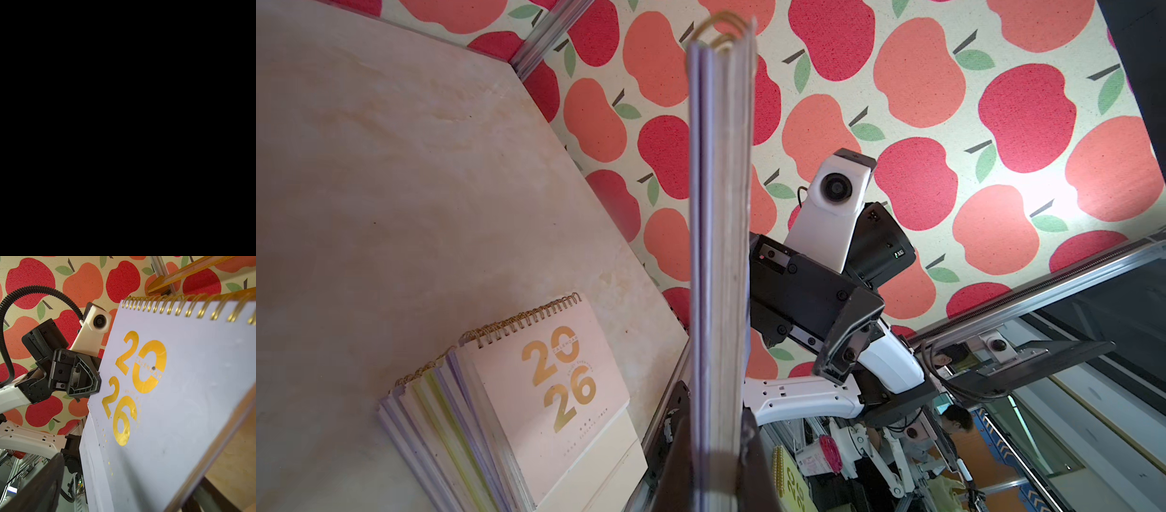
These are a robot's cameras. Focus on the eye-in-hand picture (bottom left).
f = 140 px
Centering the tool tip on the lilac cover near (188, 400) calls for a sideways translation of 3.2 cm to the right.
